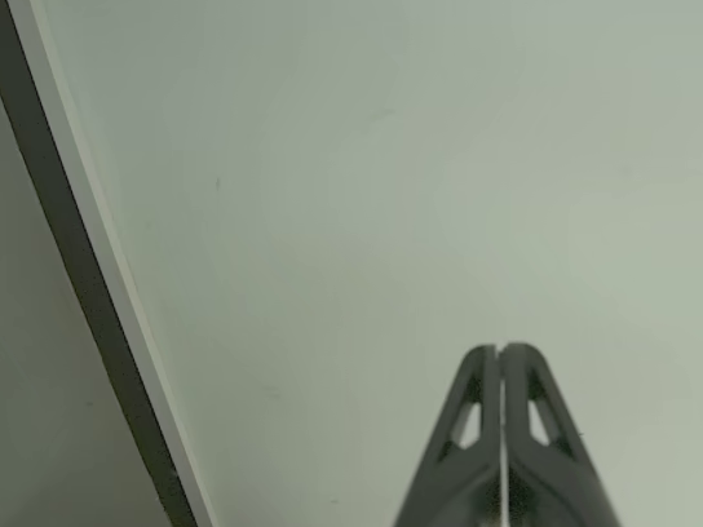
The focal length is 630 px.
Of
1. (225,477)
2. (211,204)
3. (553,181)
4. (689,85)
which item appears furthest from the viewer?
(225,477)

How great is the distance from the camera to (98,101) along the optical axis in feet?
2.294

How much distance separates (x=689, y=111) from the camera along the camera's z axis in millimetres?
562

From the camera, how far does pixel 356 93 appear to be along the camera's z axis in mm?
633

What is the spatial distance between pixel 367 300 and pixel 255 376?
194mm

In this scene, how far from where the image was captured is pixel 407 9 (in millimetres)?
586

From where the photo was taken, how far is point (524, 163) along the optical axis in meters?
0.625

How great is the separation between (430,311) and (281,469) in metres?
0.350

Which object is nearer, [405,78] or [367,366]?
[405,78]

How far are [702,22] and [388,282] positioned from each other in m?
0.410

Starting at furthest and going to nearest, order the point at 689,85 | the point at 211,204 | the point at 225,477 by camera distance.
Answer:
the point at 225,477, the point at 211,204, the point at 689,85

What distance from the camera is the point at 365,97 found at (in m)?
0.632

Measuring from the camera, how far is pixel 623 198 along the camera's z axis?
61.6 cm

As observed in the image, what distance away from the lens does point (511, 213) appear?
25.71 inches

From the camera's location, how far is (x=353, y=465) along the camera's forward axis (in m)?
0.876

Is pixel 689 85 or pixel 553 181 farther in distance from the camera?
pixel 553 181

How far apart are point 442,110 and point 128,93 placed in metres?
0.310

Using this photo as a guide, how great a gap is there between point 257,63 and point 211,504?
0.654m

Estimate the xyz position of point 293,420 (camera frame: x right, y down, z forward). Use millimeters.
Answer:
(-74, 209, 857)

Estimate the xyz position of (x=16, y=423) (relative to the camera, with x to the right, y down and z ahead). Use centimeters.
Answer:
(-34.6, 17.0, 72.8)

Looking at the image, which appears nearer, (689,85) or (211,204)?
(689,85)

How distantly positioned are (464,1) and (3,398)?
603 mm

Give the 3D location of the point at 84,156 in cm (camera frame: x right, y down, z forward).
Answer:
(-26.8, -10.8, 72.5)
